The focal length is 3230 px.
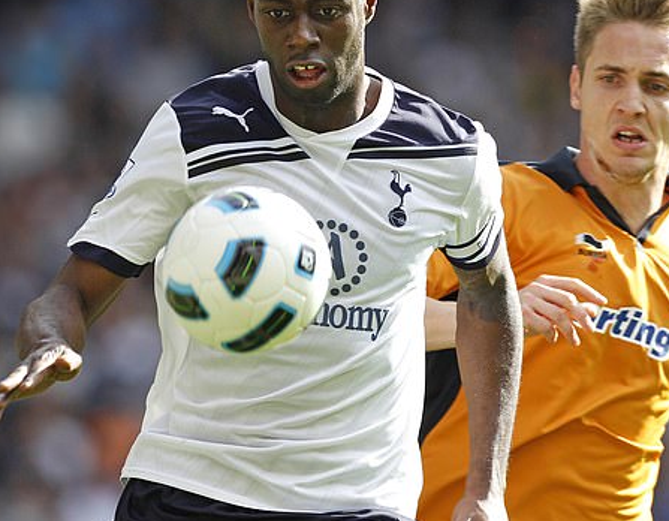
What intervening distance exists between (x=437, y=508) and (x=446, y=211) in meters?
2.01

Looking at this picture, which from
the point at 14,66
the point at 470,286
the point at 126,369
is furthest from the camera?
the point at 14,66

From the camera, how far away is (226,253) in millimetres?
7433

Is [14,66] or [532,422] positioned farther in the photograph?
[14,66]

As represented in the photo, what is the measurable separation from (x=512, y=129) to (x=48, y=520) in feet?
23.4

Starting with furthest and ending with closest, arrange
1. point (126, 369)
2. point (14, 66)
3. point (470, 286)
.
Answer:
point (14, 66), point (126, 369), point (470, 286)

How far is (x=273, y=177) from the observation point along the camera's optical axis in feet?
27.2

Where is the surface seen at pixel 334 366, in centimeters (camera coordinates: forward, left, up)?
(824, 0, -27)

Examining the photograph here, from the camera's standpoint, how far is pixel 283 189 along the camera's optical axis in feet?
27.2

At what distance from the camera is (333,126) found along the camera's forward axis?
8482 mm

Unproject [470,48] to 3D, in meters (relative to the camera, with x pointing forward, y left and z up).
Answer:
(28.99, -1.22, 1.90)

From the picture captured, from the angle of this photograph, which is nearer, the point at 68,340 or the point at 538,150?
the point at 68,340

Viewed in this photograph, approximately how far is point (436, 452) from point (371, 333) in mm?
2183

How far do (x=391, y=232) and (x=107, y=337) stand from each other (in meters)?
15.4

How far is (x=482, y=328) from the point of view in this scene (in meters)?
8.97

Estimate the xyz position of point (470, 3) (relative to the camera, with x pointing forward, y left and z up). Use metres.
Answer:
(30.17, -1.27, 2.40)

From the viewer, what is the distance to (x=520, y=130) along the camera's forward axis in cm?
2693

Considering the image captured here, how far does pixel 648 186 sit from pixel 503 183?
59 centimetres

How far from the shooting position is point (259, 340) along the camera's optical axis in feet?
24.9

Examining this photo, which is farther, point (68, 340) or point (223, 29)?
point (223, 29)

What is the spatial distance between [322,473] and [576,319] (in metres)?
1.37

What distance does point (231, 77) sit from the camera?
28.1ft

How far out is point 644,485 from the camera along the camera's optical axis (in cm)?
1063
